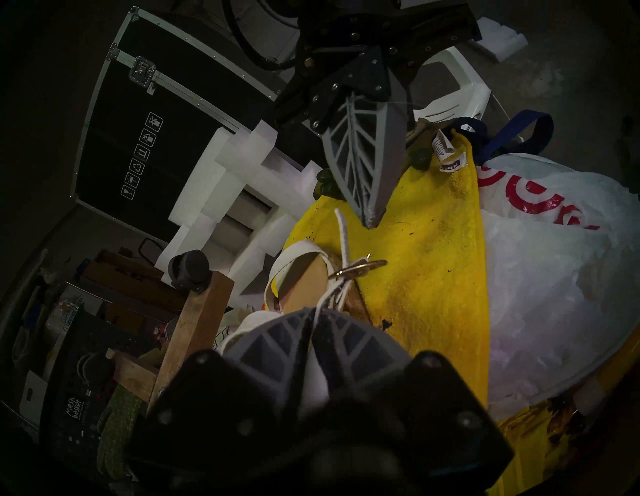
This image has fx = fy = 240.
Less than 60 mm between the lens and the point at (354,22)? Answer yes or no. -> No.
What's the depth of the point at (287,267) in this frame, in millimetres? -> Somewhere near 268 mm.
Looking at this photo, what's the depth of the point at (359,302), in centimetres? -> About 19.2 cm.
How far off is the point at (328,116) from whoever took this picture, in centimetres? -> Roughly 14.0 cm.
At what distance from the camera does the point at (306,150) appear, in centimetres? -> Close to 113.1 cm.
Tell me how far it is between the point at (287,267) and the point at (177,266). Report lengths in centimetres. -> It's about 14.2 cm.
